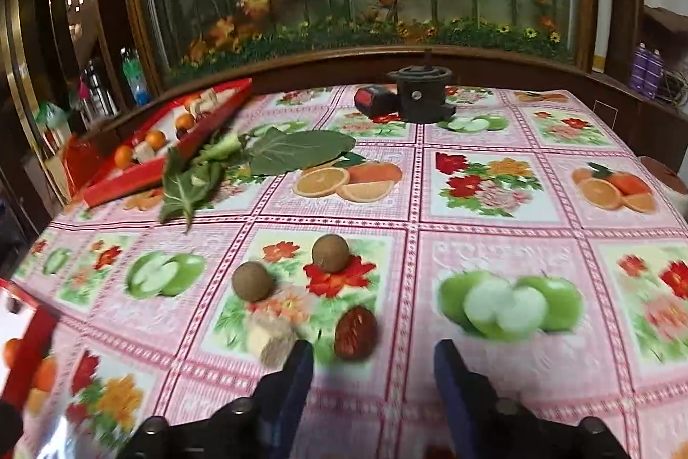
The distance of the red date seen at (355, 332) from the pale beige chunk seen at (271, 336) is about 3.8 centimeters.
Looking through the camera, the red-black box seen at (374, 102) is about 33.1 centimeters away.
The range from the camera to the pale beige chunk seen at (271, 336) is 13.2 centimeters.
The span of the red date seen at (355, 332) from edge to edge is 2.1 centimeters.
